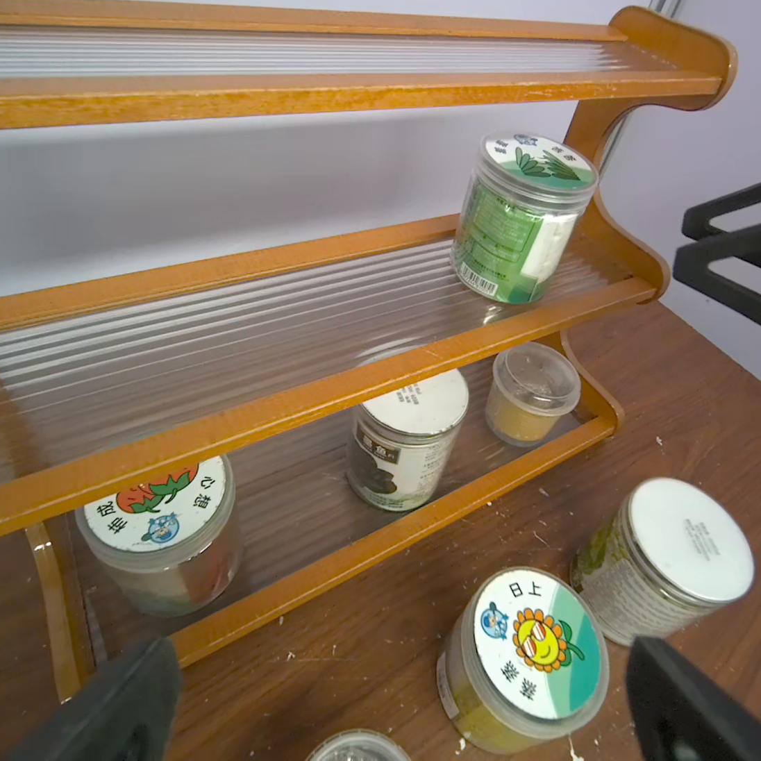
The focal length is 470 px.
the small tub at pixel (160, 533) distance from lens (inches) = 10.1
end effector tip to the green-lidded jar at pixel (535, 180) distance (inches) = 11.0
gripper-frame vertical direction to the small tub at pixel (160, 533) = down
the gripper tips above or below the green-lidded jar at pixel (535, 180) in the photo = below
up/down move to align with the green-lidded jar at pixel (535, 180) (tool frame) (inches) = up 2.3
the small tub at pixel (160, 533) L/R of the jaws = left
